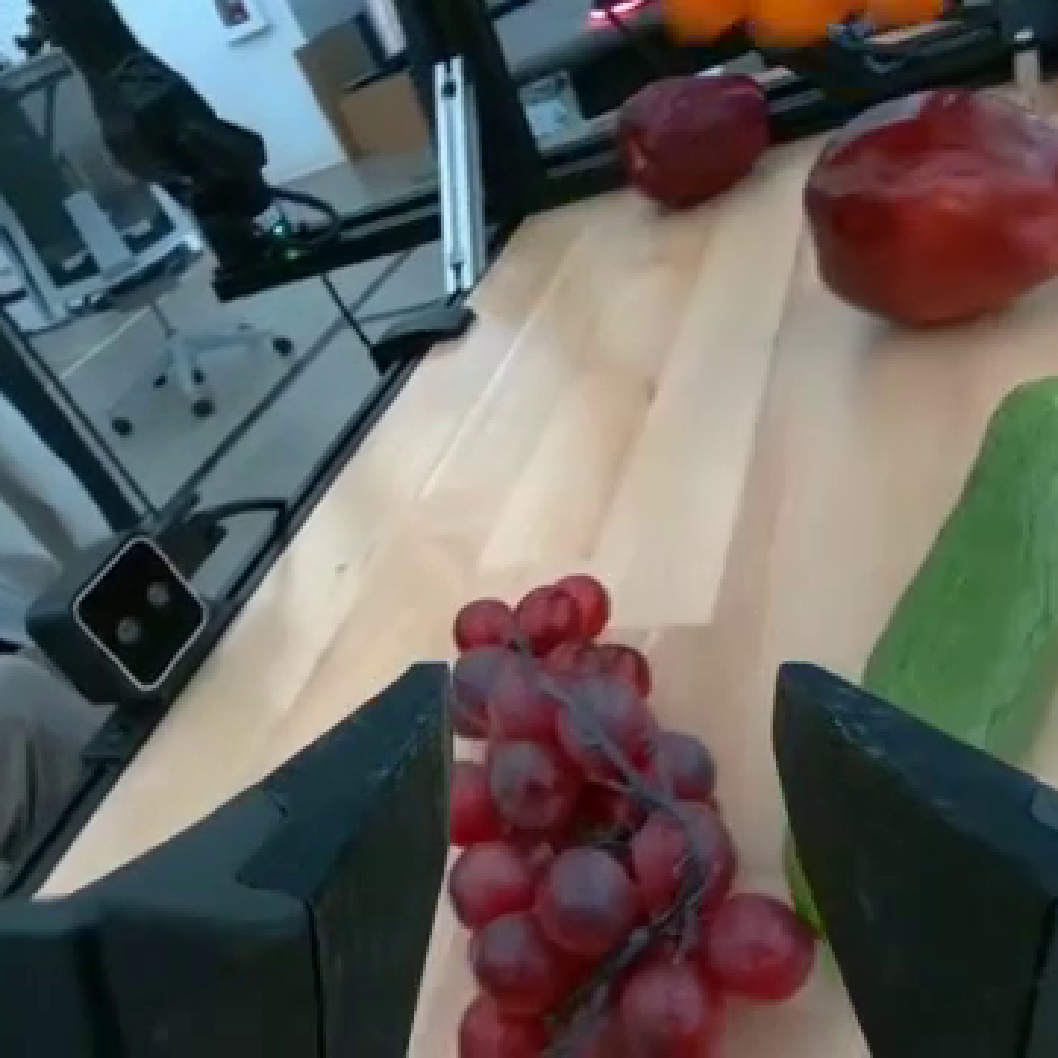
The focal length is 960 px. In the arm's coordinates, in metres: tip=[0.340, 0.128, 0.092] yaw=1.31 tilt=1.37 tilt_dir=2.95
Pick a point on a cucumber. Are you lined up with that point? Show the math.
Cucumber: at (971, 574)
Where the gripper would land, going straight down: below the image
Offset right in the image: about 0.064 m
Offset up in the image: about 0.086 m
Image right, in the arm's axes = (cos(yaw), sin(yaw)) = (cos(1.31), sin(1.31)) = (0.258, 0.966)
Image up, in the arm's axes = (-sin(yaw), cos(yaw)) = (-0.966, 0.258)
Move = offset right * image right + offset up * image up = 0.064 * (0.258, 0.966) + 0.086 * (-0.966, 0.258) = (-0.067, 0.084) m
Goal = tip + move = (0.340, 0.128) + (-0.067, 0.084) = (0.273, 0.212) m
Distance to move = sqrt((-0.067)^2 + 0.084^2) = 0.107 m
Lined up (within 0.02 m)? 0.107 >= 0.02, so no
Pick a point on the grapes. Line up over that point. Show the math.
Grapes: at (589, 830)
Where the gripper would land, going straight down: below the image
Offset right in the image: about -0.027 m
Offset up in the image: about 0.049 m
Image right, in the arm's axes = (cos(yaw), sin(yaw)) = (cos(1.31), sin(1.31)) = (0.258, 0.966)
Image up, in the arm's axes = (-sin(yaw), cos(yaw)) = (-0.966, 0.258)
Move = offset right * image right + offset up * image up = -0.027 * (0.258, 0.966) + 0.049 * (-0.966, 0.258) = (-0.054, -0.013) m
Goal = tip + move = (0.340, 0.128) + (-0.054, -0.013) = (0.286, 0.115) m
Distance to move = sqrt((-0.054)^2 + (-0.013)^2) = 0.056 m
Lined up to begin with (within 0.02 m)? 0.056 >= 0.02, so no
